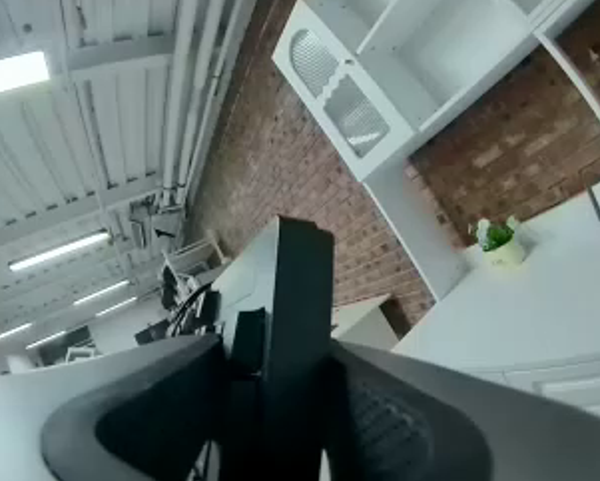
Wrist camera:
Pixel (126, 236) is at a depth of 451.7 centimetres.
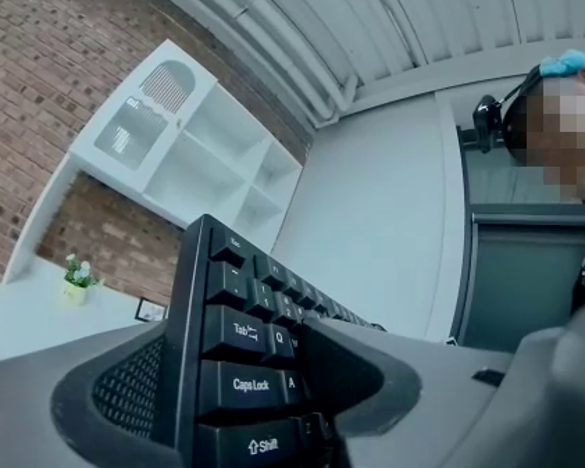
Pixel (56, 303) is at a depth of 43.5 centimetres.
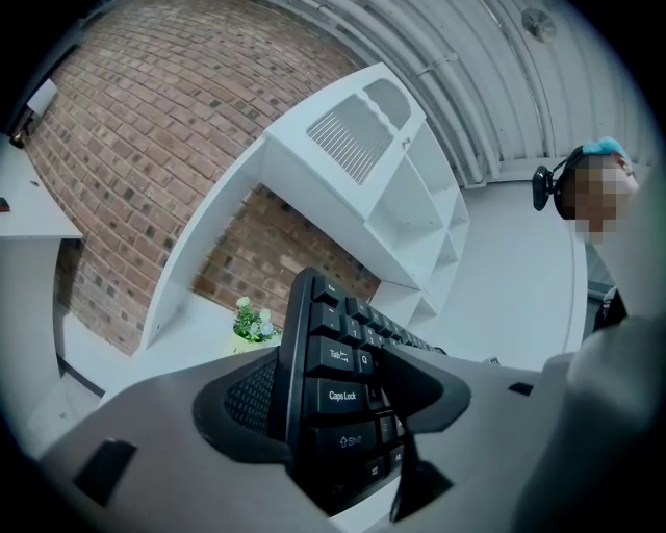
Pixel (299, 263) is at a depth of 64.7 centimetres.
